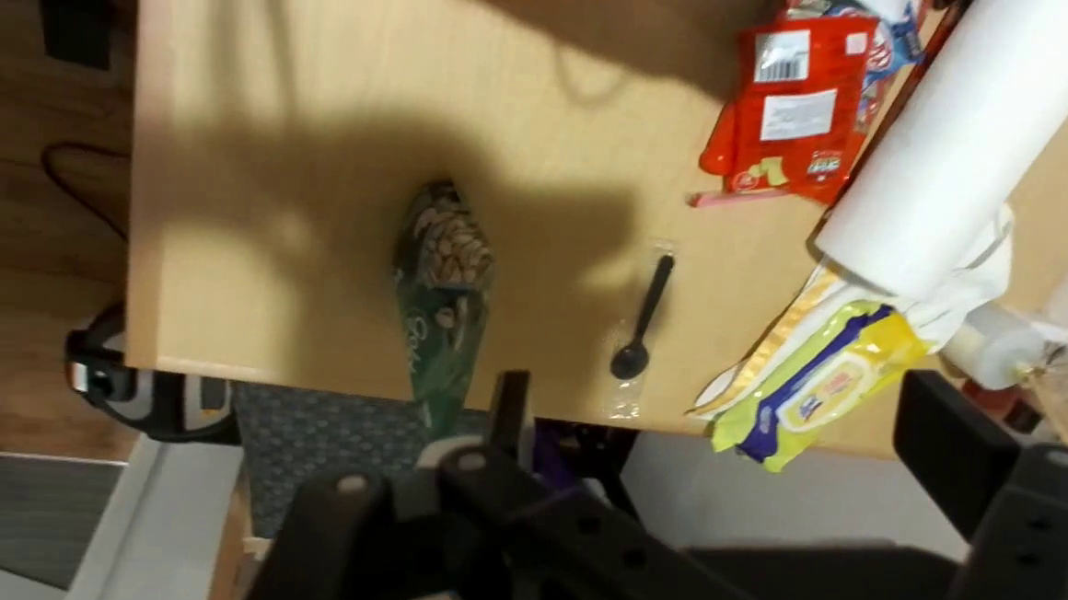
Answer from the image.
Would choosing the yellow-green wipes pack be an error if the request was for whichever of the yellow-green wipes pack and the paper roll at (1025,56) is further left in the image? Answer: No.
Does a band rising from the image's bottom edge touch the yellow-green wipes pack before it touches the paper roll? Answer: Yes.
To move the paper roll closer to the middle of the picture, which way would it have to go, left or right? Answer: Left.
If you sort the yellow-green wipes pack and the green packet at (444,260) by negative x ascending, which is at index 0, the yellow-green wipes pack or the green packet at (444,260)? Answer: The yellow-green wipes pack.
